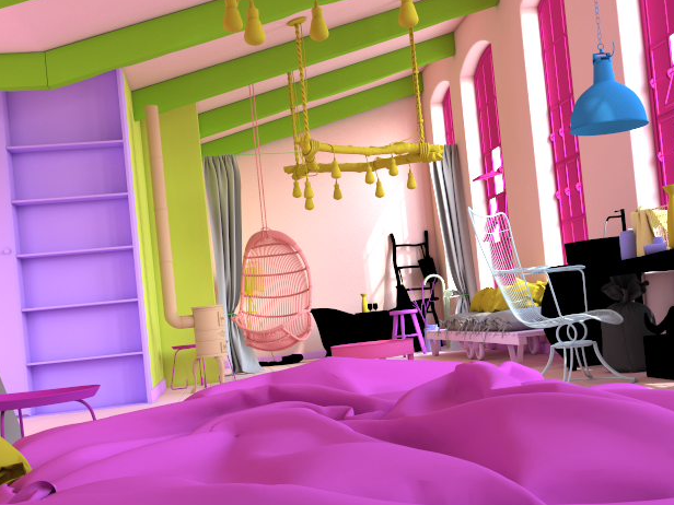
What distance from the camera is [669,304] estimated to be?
7109 millimetres

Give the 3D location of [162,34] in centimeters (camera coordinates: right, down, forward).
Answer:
(-141, -177, 810)

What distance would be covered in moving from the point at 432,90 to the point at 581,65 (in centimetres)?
569

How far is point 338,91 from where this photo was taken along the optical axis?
40.7 feet

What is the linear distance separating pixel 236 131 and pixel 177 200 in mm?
3388

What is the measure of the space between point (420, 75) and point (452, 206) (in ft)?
9.22

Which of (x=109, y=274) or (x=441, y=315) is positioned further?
(x=441, y=315)

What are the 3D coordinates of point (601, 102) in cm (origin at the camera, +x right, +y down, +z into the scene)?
(172, -98, 625)

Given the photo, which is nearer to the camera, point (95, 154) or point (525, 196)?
point (95, 154)

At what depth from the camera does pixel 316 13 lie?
5.20 metres

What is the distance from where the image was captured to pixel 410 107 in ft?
48.4

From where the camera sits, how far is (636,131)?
7575mm

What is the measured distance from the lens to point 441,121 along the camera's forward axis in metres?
14.3

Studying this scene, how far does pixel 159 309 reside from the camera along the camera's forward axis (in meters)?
10.9

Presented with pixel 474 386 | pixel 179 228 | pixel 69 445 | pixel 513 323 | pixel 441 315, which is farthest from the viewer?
pixel 441 315

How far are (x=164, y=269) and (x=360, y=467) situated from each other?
27.1 ft

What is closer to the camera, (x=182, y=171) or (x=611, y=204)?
(x=611, y=204)

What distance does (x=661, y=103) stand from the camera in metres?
7.45

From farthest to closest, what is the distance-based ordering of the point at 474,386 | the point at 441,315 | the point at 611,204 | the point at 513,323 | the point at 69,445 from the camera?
the point at 441,315, the point at 513,323, the point at 611,204, the point at 69,445, the point at 474,386

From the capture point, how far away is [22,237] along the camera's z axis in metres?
8.86

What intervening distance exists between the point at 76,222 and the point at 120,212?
40 centimetres

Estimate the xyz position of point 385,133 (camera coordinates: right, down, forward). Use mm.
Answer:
(741, -1786, 14678)

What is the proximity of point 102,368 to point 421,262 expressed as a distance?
256 inches
